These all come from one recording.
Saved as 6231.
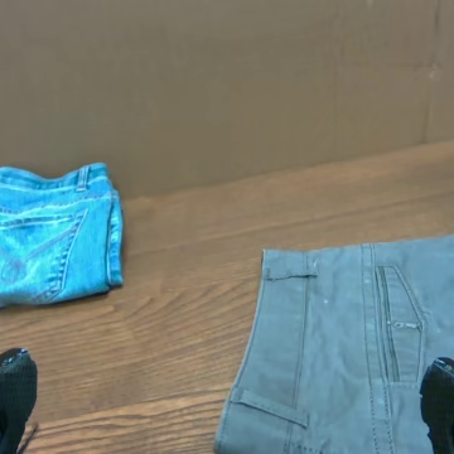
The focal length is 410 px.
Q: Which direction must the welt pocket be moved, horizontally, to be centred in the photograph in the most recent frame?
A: left
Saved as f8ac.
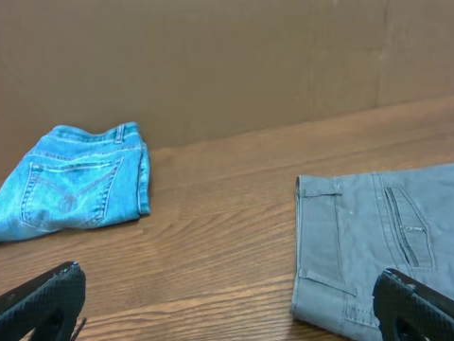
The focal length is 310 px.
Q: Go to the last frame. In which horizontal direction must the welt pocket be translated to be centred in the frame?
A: left
